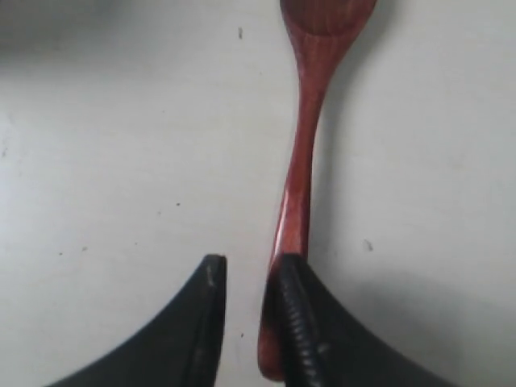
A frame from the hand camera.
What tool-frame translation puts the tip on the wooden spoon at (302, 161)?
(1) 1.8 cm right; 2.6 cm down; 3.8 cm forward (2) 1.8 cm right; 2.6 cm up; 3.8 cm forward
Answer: (2) 1.8 cm right; 2.6 cm up; 3.8 cm forward
